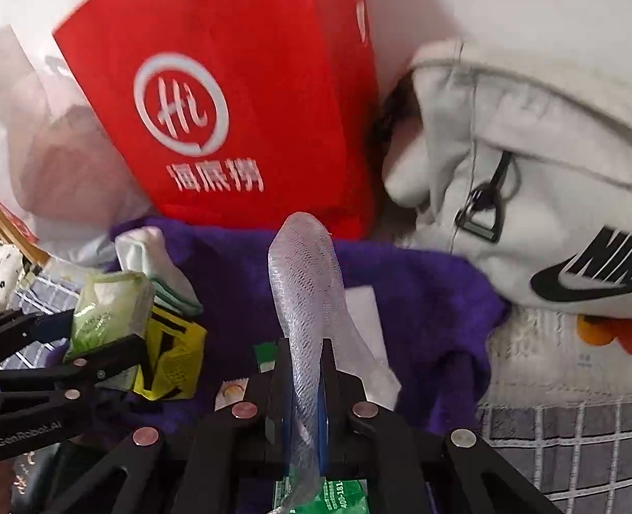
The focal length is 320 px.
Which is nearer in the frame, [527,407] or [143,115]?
[527,407]

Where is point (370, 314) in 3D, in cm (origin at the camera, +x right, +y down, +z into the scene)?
(3.6, 3.7, 20.1)

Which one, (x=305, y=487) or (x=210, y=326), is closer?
(x=305, y=487)

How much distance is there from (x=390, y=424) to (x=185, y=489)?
0.161 ft

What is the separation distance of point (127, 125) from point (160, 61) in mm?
82

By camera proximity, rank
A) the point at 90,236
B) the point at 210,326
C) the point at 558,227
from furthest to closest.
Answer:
the point at 90,236, the point at 210,326, the point at 558,227

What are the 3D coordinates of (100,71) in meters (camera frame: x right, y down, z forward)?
(-0.168, -0.150, 0.176)

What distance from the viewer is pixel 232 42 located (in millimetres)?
148

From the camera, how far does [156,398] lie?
20.0cm

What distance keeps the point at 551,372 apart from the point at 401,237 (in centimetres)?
17.4

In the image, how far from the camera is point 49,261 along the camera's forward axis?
1.218 ft

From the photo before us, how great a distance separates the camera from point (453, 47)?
0.454 feet

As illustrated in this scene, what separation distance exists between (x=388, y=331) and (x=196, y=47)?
0.743 ft

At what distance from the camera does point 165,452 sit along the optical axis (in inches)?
2.30

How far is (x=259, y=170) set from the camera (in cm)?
22.0

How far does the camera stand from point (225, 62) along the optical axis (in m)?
0.159

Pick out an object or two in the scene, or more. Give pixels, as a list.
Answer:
- white mesh sleeve (306,277)

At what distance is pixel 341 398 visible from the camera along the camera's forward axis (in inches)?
3.15
